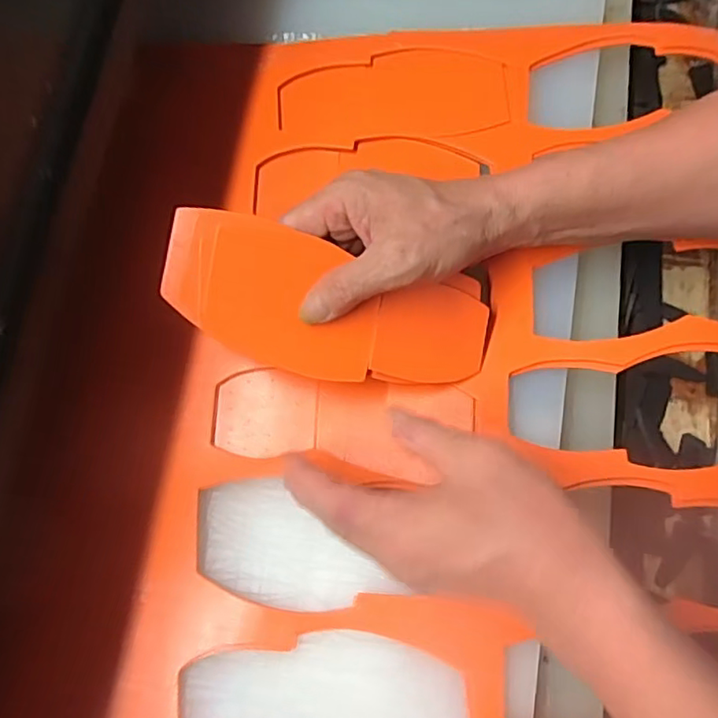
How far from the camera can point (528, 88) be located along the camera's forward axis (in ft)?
1.360

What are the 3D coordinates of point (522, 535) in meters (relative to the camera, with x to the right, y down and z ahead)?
(0.066, 0.072, 0.232)

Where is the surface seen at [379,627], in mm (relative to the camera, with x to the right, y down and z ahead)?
(11, 154, 328)

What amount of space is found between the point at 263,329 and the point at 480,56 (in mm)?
264

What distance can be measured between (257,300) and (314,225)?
0.052 meters

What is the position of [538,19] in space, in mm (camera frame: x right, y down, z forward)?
(144, -273, 462)

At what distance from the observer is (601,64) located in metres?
0.410

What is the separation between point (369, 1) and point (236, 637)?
0.486 metres

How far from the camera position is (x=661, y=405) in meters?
0.397

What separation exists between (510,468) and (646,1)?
434 millimetres

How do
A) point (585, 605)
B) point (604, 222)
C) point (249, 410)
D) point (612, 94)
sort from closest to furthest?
1. point (585, 605)
2. point (604, 222)
3. point (249, 410)
4. point (612, 94)

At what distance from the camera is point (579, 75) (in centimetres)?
41.1

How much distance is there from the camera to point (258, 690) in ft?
1.070

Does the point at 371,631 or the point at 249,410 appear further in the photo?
the point at 249,410

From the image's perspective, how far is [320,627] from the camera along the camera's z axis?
1.083 ft

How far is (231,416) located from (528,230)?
212mm

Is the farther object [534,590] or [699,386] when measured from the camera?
[699,386]

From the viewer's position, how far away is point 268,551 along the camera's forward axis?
0.347 meters

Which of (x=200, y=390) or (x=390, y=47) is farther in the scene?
(x=390, y=47)

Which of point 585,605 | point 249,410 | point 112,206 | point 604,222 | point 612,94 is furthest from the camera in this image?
point 112,206

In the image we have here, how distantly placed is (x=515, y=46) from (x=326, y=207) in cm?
21.2

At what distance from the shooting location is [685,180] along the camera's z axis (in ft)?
1.006

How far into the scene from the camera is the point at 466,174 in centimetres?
39.8
